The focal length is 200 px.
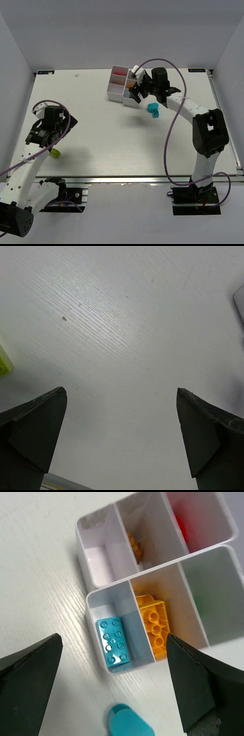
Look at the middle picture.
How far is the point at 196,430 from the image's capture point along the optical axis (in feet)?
0.341

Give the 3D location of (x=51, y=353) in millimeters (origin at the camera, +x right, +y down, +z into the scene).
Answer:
(-99, -20, 284)

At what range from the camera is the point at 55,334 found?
282mm

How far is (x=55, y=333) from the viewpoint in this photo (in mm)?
281

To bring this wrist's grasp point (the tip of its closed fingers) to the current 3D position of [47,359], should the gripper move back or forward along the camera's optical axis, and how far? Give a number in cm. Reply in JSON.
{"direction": "forward", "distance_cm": 13.4}

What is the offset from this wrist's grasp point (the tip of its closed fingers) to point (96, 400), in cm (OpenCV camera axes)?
(-4.0, 3.3, 17.1)

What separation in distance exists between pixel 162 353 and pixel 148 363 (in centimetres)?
3.2

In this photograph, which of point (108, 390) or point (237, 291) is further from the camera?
point (237, 291)

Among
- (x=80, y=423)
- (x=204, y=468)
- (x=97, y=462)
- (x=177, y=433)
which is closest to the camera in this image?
(x=204, y=468)

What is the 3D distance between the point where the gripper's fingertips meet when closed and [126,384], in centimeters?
18.6

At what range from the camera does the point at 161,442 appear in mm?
383

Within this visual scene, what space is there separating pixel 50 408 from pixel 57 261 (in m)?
0.225

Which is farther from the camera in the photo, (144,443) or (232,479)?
(144,443)

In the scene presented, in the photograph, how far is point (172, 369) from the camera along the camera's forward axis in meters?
0.364

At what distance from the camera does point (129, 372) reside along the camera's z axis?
333 millimetres

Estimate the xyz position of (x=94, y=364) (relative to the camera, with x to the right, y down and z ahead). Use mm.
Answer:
(-42, -6, 309)

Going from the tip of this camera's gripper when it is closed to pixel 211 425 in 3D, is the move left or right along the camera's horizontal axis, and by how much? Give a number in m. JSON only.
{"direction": "right", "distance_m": 0.040}

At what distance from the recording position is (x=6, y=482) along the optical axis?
81 mm

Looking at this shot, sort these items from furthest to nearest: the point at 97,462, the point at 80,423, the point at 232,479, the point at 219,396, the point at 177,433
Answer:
the point at 219,396 → the point at 177,433 → the point at 97,462 → the point at 80,423 → the point at 232,479

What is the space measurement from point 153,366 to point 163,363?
21 millimetres

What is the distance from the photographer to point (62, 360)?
291 millimetres

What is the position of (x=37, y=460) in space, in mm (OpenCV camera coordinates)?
(-44, 48, 104)

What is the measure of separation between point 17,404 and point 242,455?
0.937 feet

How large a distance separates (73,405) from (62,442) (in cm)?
6.2

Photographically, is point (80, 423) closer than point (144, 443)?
Yes

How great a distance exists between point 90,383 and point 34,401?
0.199 metres

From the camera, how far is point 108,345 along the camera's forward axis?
0.313 meters
